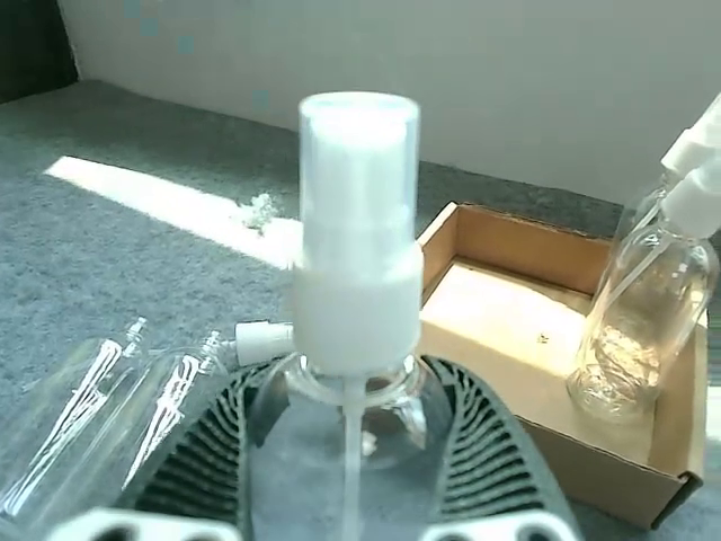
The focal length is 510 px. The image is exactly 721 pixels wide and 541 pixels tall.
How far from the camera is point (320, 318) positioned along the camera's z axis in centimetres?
8.9

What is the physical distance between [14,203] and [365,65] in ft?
1.046

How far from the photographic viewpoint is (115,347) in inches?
11.23

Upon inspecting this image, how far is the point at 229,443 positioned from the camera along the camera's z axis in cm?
9.2

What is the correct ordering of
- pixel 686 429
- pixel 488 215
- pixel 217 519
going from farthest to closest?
pixel 488 215
pixel 686 429
pixel 217 519

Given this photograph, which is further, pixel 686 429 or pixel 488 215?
pixel 488 215

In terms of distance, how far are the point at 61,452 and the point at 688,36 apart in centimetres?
44.7

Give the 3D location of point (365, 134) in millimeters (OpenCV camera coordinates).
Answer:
(-1, -21, 76)

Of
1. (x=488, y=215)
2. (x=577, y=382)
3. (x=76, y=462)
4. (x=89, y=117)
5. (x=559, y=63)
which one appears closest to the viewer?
(x=76, y=462)

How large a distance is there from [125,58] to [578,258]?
1.868 feet

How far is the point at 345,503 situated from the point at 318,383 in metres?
0.022

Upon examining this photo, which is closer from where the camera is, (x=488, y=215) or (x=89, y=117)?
(x=488, y=215)

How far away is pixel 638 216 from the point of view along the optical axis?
252 millimetres

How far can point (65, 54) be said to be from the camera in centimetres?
63.6

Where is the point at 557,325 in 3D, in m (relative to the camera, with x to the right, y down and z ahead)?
(0.110, 0.032, 0.304)

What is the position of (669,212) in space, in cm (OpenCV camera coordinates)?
(11.6, -2.3, 19.9)

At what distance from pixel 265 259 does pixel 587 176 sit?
0.275 meters

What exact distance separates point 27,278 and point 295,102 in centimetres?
30.1

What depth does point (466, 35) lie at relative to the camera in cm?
41.3

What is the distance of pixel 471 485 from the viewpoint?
8.5cm

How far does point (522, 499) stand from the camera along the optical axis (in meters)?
0.079

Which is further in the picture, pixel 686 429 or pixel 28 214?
pixel 28 214

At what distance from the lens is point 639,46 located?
0.363 metres
